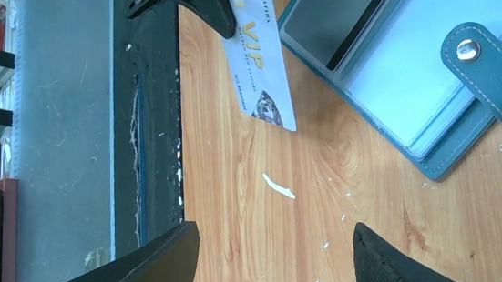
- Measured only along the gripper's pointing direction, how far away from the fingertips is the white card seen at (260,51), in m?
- 0.109 m
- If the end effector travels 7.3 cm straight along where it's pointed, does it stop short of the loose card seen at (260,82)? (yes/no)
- yes
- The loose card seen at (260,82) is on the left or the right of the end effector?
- left
